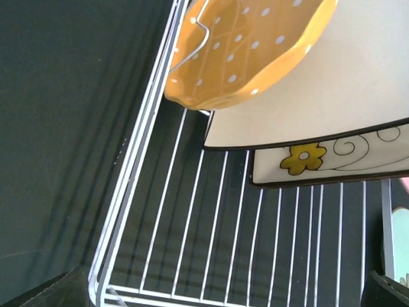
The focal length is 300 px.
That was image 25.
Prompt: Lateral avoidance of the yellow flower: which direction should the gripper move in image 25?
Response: left

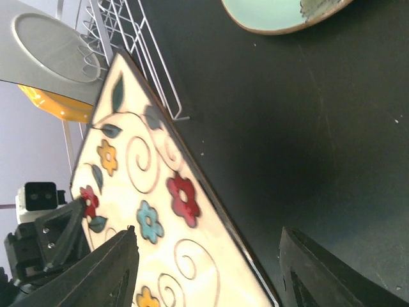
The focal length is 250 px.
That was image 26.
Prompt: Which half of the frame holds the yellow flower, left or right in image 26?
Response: left

